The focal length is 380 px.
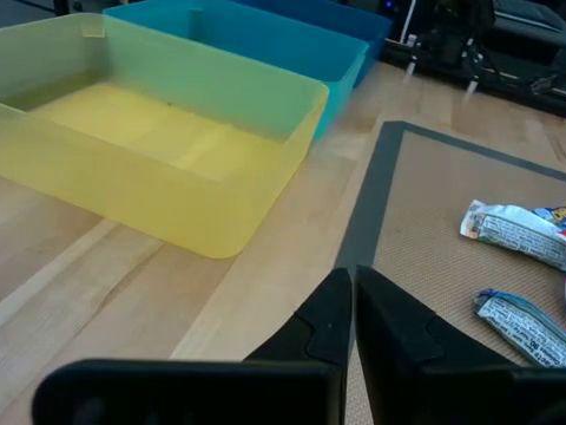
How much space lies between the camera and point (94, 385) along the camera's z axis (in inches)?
1.45

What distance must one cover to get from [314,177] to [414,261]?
0.376 feet

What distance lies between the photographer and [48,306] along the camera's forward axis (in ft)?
0.66

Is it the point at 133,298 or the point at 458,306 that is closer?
the point at 133,298

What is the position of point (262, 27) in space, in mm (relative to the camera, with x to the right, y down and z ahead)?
(-26, -243, 506)

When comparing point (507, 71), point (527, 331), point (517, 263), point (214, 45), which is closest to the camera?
point (527, 331)

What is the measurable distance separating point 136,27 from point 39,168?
19.2cm

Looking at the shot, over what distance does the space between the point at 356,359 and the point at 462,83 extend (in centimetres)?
58.3

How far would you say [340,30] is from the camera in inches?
25.21

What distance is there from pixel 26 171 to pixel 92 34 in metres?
0.20

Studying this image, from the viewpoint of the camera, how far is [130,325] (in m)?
0.20

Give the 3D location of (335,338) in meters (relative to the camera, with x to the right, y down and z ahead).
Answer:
(0.009, 0.022, 0.065)

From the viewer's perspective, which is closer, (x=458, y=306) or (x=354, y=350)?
(x=354, y=350)

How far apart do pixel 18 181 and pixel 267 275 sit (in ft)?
0.60

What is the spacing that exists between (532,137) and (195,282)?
19.99 inches

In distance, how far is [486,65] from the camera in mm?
633

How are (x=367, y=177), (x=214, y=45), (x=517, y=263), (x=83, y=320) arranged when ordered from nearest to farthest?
1. (x=83, y=320)
2. (x=517, y=263)
3. (x=367, y=177)
4. (x=214, y=45)

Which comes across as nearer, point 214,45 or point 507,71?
point 214,45

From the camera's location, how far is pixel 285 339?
6.5 centimetres

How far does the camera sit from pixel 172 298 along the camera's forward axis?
0.22 m

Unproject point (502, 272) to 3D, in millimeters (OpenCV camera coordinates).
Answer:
(166, 45, 278)

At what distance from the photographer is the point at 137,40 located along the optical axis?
37.4 centimetres

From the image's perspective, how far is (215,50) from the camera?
34.9 centimetres
